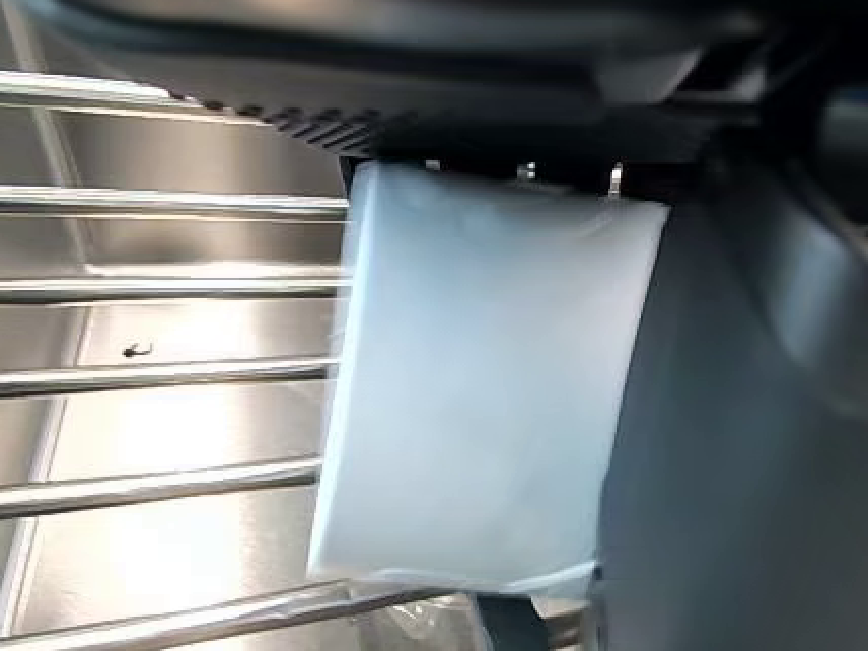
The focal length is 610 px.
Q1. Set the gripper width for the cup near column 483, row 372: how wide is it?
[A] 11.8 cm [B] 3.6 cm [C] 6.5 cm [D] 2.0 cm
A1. [B]

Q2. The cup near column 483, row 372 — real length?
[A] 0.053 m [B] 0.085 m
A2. [A]

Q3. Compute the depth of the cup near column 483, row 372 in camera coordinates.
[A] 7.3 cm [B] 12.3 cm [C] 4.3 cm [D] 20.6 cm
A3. [A]

